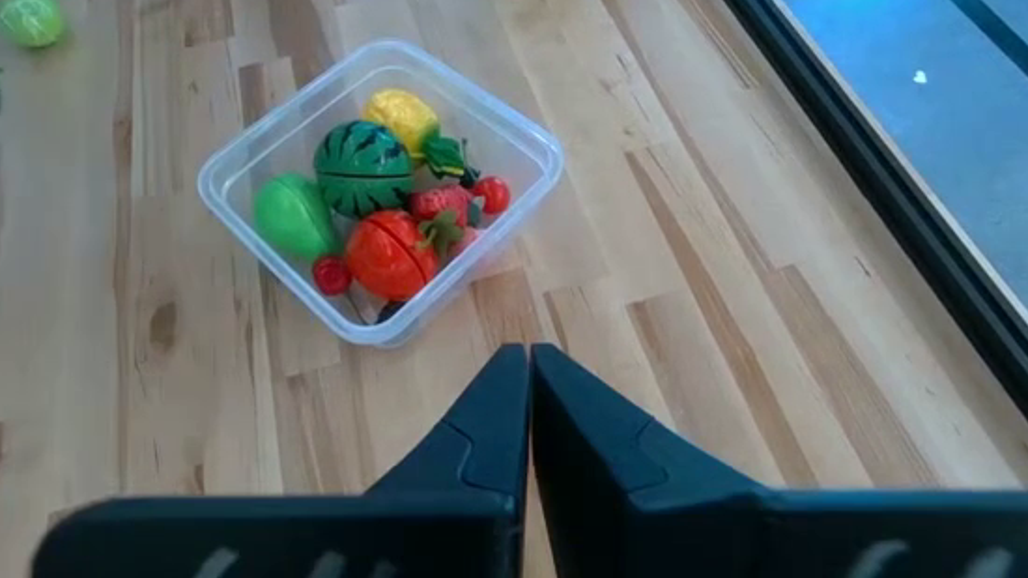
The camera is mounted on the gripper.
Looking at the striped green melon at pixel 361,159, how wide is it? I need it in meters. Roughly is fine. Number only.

0.06

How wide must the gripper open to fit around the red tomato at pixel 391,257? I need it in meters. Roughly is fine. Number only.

0.05

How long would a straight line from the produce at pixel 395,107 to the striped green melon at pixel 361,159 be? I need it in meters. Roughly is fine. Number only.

0.05

